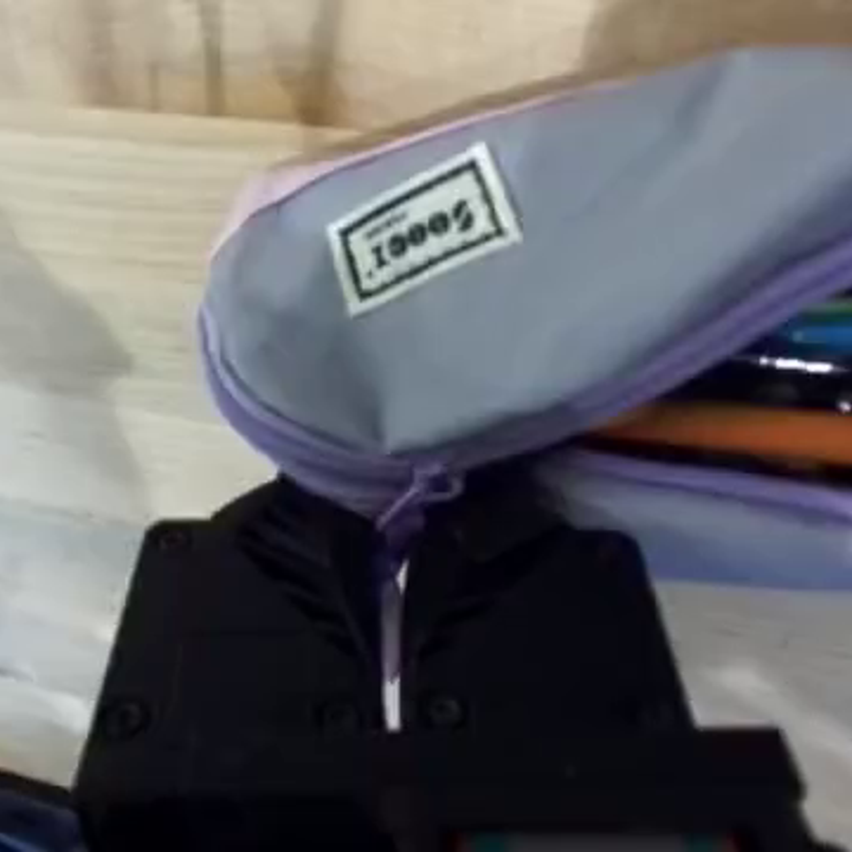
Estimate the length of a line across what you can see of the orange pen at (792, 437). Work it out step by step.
Physical span ≈ 1.2 cm
Endpoints: (791, 466), (795, 409)
Apparent span = sqrt((795 - 791)^2 + (466 - 409)^2) = 57 px
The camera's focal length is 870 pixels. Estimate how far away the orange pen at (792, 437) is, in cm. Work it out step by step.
Distance = focal length * physical span / apparent span = 870 * 1.2 / 57 = 18.3 cm
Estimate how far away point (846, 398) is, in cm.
18.5
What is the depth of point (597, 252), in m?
0.17
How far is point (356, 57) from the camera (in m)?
0.21
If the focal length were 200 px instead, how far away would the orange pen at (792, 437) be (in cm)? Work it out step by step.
Distance = focal length * physical span / apparent span = 200 * 1.2 / 57 = 4.2 cm
